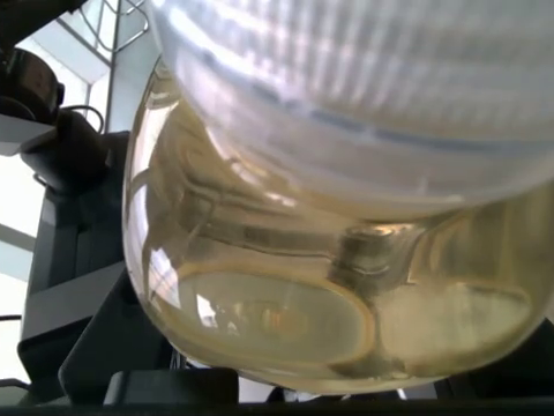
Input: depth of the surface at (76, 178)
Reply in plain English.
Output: The depth of the surface at (76, 178) is 17.7 inches.
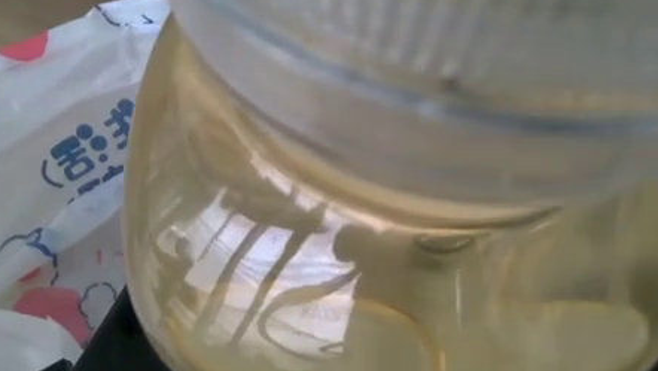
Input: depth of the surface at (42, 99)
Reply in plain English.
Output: The depth of the surface at (42, 99) is 9.7 inches.
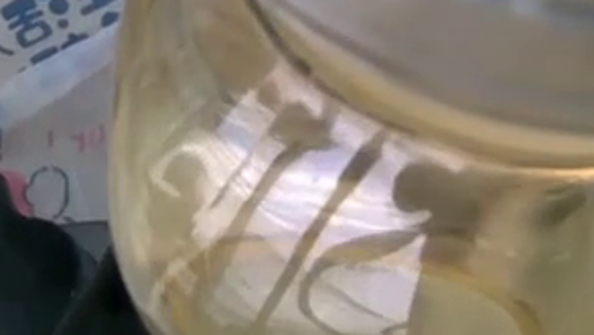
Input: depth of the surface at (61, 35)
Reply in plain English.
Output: The depth of the surface at (61, 35) is 13.1 inches.
